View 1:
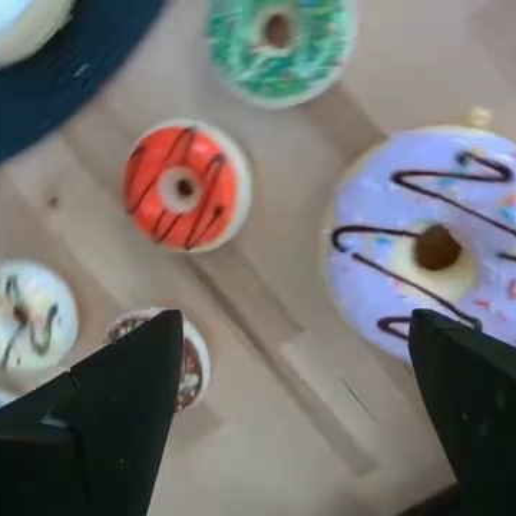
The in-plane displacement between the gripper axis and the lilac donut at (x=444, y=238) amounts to 0.054 m to the right and 0.004 m up.
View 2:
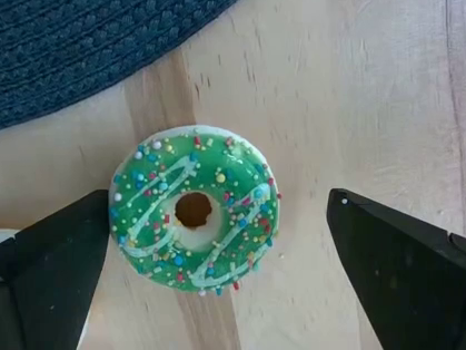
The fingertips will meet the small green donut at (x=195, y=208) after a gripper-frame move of 0.010 m to the left, 0.001 m up and 0.000 m forward.
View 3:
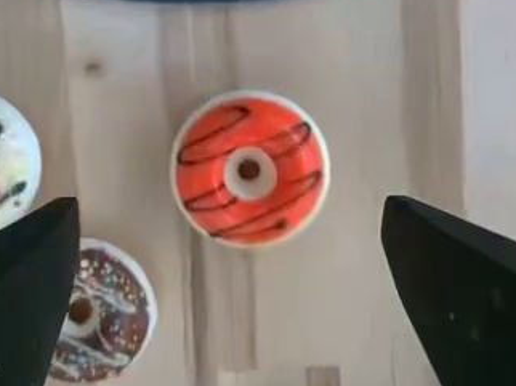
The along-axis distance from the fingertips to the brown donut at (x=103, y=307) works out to 0.040 m.
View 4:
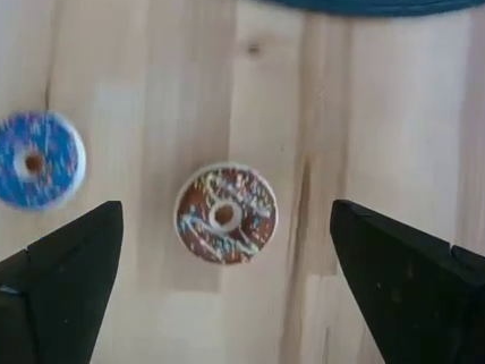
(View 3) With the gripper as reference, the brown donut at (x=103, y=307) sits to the left.
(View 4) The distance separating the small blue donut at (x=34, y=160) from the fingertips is 0.111 m.
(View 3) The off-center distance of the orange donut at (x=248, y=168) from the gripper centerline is 0.006 m to the right.
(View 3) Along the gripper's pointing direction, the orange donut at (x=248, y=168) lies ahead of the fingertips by 0.050 m.
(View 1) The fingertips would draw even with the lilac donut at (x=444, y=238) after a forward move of 0.063 m.
